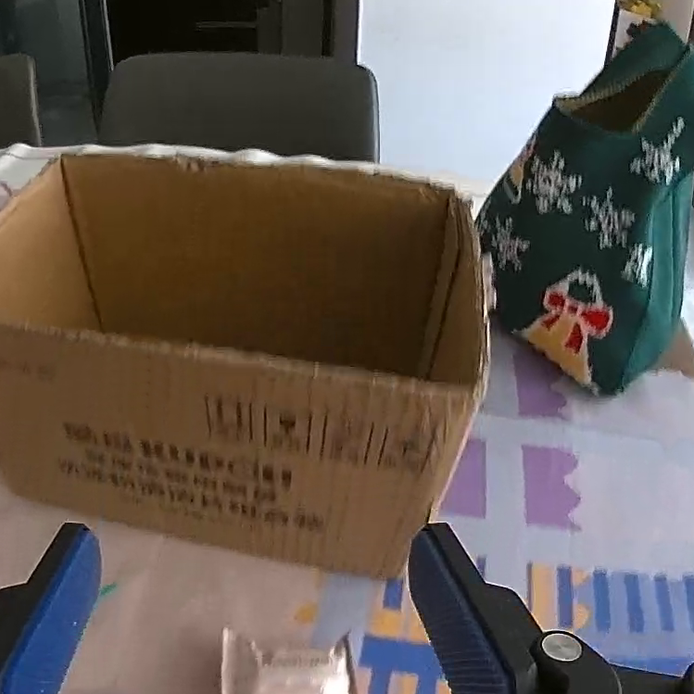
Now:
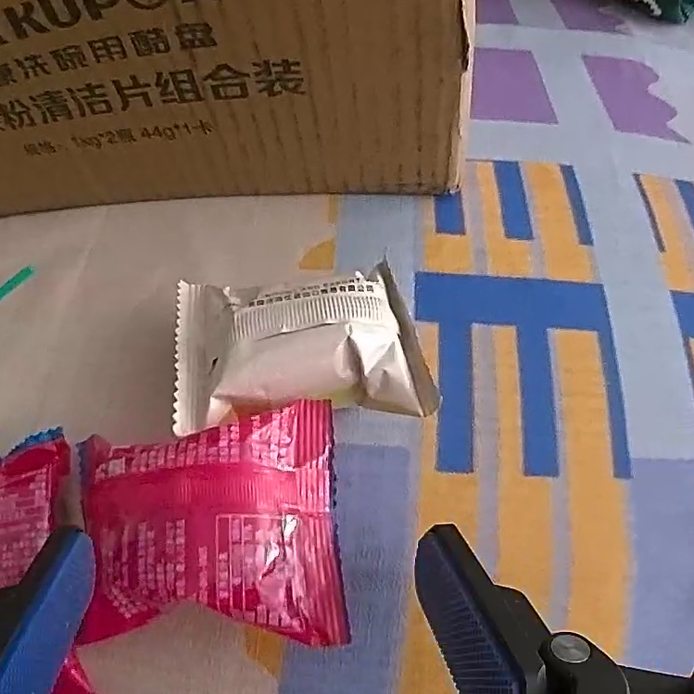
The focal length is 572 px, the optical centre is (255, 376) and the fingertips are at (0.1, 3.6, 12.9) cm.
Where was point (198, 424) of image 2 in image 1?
out of view
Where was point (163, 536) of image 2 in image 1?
out of view
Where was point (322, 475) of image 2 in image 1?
out of view
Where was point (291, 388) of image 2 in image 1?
out of view
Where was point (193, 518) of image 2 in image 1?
out of view
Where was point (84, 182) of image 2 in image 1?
[153, 520]
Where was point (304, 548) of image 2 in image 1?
out of view
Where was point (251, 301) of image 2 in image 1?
[269, 661]
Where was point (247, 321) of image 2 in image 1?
[267, 675]
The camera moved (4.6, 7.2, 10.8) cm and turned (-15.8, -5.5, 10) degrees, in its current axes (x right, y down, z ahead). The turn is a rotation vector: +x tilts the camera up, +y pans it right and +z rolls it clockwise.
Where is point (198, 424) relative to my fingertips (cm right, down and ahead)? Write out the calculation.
In image 1: out of view, so can't triangulate
Depth ≈ 13.4 cm
Right of the camera = (x - centre x) * depth / focal length = (198 - 255) * 13.4 / 572 = -1.3 cm
Down from the camera = (y - centre y) * depth / focal length = (424 - 376) * 13.4 / 572 = 1.1 cm
From the fingertips = (right, down, depth) - fingertips = (-1.3, 1.1, 13.4) - (0.1, 3.6, 12.9) = (-1.4, -2.5, 0.5) cm
Between the fingers? no
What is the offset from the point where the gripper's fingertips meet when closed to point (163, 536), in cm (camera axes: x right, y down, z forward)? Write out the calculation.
In image 1: out of view, so can't triangulate
Depth ≈ 11.7 cm
Right of the camera = (x - centre x) * depth / focal length = (163 - 255) * 11.7 / 572 = -1.9 cm
Down from the camera = (y - centre y) * depth / focal length = (536 - 376) * 11.7 / 572 = 3.3 cm
From the fingertips = (right, down, depth) - fingertips = (-1.9, 3.3, 11.7) - (0.1, 3.6, 12.9) = (-2.0, -0.3, -1.2) cm
Between the fingers? maybe
